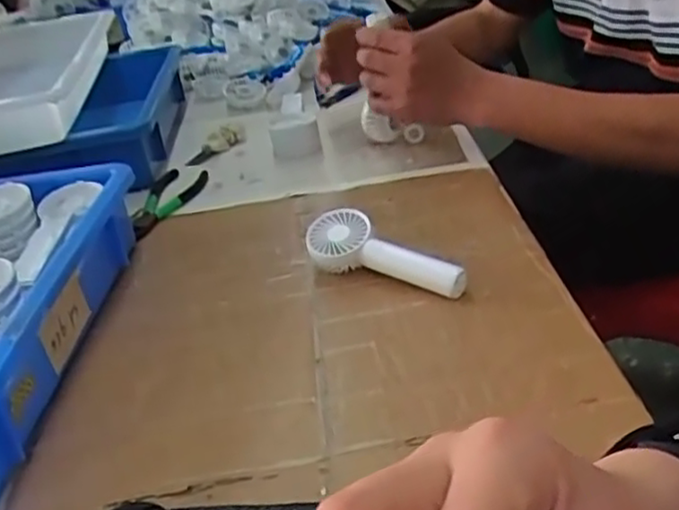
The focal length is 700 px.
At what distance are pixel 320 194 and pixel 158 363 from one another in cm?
27.4

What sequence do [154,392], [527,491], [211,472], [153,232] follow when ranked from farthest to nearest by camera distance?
[153,232]
[154,392]
[211,472]
[527,491]

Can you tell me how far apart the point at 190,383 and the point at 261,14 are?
821 millimetres

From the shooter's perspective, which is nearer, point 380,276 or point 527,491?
point 527,491

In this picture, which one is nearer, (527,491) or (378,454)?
(527,491)

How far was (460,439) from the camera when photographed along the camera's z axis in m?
0.183

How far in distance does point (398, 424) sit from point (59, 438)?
22.4 cm

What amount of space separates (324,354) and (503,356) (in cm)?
12.9

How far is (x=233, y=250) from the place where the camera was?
25.78 inches

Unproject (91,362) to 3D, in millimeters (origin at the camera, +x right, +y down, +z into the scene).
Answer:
(-185, 80, 535)

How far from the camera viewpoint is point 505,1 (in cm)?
106.0

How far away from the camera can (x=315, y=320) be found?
54.6 cm

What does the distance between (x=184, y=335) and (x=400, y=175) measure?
0.314m

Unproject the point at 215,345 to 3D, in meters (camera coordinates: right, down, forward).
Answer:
(-0.093, 0.068, 0.536)

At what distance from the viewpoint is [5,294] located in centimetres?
50.3

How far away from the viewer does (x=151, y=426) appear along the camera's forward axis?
0.472m

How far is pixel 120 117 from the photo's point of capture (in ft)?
3.424

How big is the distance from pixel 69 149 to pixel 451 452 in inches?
25.53

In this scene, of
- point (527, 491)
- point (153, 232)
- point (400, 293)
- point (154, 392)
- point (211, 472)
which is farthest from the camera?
point (153, 232)

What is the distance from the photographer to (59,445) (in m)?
0.467

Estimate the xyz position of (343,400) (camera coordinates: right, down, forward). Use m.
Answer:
(0.003, 0.095, 0.461)

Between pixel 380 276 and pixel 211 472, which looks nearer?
pixel 211 472

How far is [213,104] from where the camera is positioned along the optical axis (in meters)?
1.023
